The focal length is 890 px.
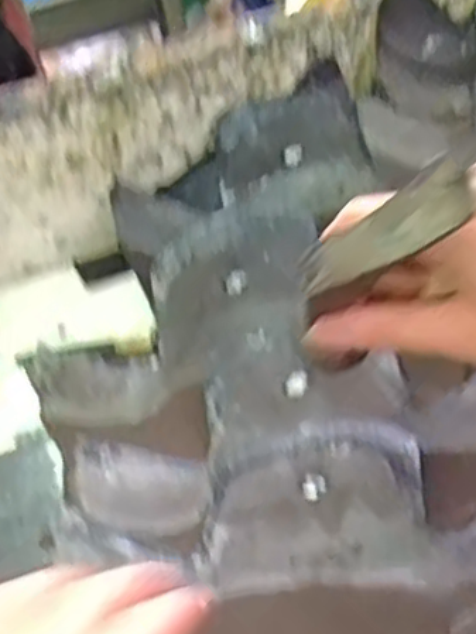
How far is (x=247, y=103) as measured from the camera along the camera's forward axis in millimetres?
498

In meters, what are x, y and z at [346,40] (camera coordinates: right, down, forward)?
(0.060, -0.148, 0.497)

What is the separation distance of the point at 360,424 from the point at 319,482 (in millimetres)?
32

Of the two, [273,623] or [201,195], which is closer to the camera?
[273,623]

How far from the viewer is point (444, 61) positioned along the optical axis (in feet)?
1.644

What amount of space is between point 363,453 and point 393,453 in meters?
0.012

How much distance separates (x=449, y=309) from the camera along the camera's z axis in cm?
28.3

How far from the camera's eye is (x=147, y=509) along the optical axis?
0.364 m

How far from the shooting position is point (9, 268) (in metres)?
0.507

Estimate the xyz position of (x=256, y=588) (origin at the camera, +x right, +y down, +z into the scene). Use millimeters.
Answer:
(7, 102, 327)

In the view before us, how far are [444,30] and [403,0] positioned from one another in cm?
3.1

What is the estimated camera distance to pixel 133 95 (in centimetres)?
47.2

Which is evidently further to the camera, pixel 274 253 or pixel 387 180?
pixel 387 180

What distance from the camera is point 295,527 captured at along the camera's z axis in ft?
1.124

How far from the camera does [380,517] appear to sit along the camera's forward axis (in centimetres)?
33.8

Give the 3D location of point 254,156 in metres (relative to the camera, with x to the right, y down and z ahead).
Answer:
(0.010, -0.086, 0.493)

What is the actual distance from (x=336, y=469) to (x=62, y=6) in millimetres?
1837

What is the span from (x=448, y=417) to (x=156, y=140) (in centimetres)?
22.4

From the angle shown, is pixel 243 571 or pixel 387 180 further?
pixel 387 180

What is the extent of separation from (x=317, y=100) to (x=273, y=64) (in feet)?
0.098

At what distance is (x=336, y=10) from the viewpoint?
0.488 meters

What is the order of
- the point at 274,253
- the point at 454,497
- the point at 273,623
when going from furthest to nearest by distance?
the point at 274,253, the point at 454,497, the point at 273,623

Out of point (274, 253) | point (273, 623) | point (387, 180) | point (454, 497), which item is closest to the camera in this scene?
point (273, 623)
